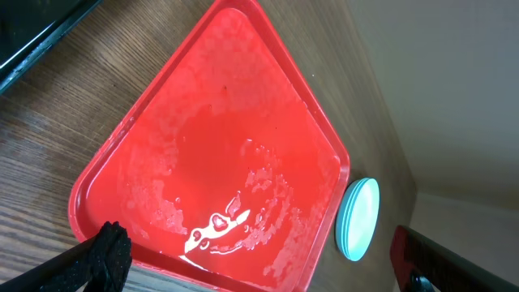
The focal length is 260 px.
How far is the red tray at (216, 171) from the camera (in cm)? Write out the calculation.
Actual span ≈ 30.1 cm
Opposite edges: (161, 272), (306, 83)
Apparent span = √((306 − 161)² + (272 − 83)²) = 238 px
Distance = focal length × actual span ÷ apparent span = 260 × 30.1 ÷ 238 = 32.9 cm
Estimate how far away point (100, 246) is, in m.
0.079
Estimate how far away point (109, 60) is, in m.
0.214
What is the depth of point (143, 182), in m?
0.243
